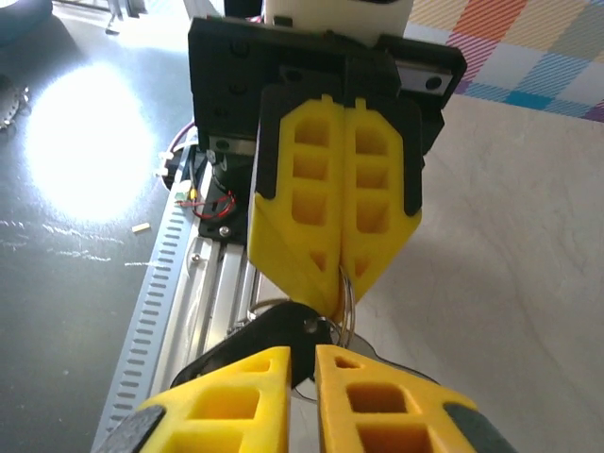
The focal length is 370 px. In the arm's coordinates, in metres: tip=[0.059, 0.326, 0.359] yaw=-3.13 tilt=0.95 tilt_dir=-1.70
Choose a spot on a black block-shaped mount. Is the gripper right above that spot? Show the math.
Black block-shaped mount: at (218, 76)
Going straight down, the gripper lands at: (296, 372)
Error right in the image ≈ -0.030 m
Error up in the image ≈ 0.093 m
Image right, in the arm's axes = (cos(yaw), sin(yaw)) = (cos(-3.13), sin(-3.13)) = (-1.000, -0.012)
Image up, in the arm's axes = (-sin(yaw), cos(yaw)) = (0.012, -1.000)
Move = error right * image right + error up * image up = -0.030 * (-1.000, -0.012) + 0.093 * (0.012, -1.000) = (0.031, -0.093) m
New position = tip + move = (0.059, 0.326) + (0.031, -0.093) = (0.090, 0.233) m
Length of the move = sqrt(0.031^2 + (-0.093)^2) = 0.098 m
Lined up (within 0.02 m)? 0.098 >= 0.02, so no
